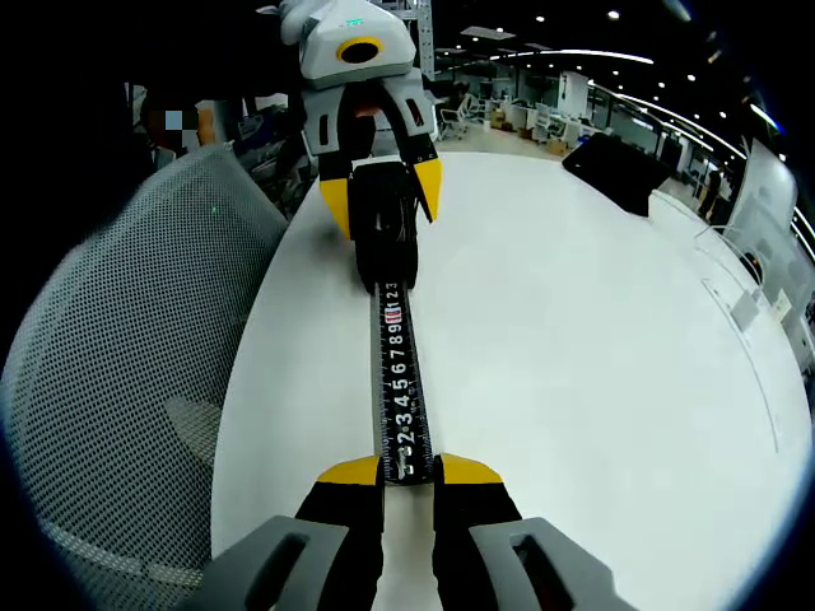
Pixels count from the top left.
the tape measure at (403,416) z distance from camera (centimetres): 13
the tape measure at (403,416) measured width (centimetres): 2
